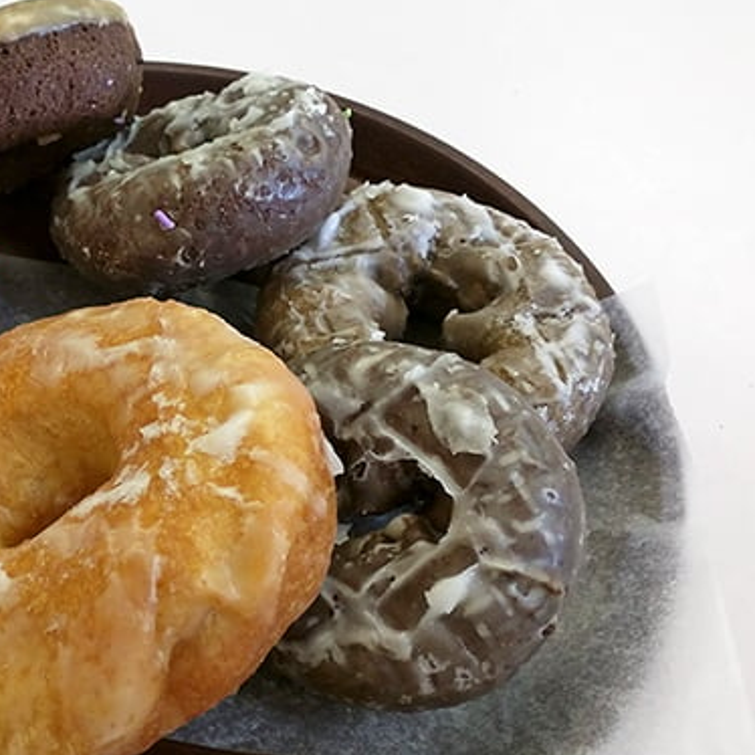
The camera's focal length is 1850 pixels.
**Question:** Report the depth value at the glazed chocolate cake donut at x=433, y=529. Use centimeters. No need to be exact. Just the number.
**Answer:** 37

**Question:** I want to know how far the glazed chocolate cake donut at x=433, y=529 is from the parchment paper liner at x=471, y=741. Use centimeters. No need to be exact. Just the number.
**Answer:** 4

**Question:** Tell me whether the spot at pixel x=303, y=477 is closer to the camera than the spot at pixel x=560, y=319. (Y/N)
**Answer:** Y

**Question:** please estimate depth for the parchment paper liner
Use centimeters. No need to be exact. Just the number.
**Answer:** 37

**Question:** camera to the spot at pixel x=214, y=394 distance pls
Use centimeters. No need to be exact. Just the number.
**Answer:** 36

